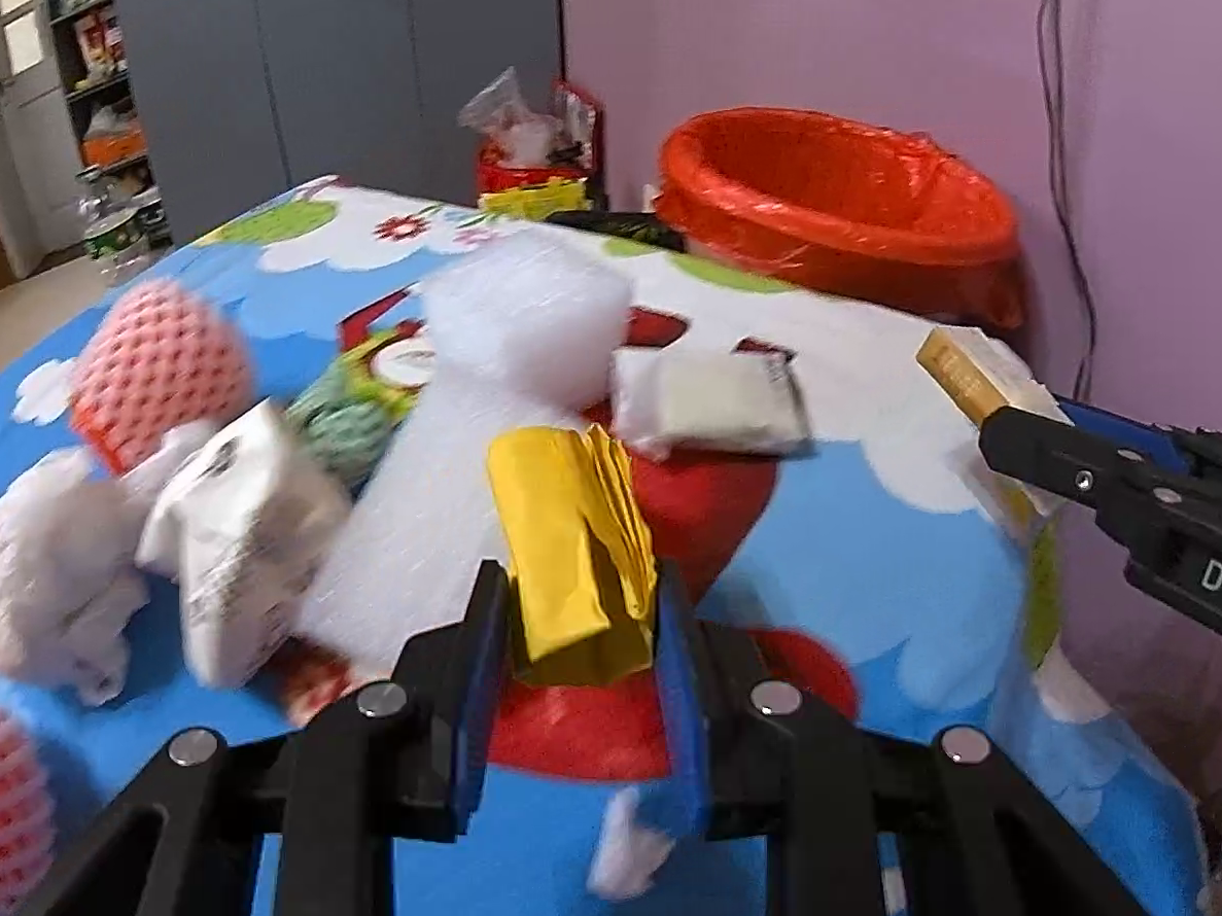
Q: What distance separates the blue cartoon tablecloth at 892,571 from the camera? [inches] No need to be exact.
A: 7 in.
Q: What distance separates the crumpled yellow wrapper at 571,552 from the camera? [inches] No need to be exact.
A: 4 in.
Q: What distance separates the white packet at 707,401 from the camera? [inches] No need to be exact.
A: 9 in.
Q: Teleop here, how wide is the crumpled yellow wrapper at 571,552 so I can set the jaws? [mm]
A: Maybe 28 mm.
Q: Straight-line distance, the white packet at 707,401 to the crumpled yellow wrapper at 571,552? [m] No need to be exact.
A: Straight line: 0.12 m.
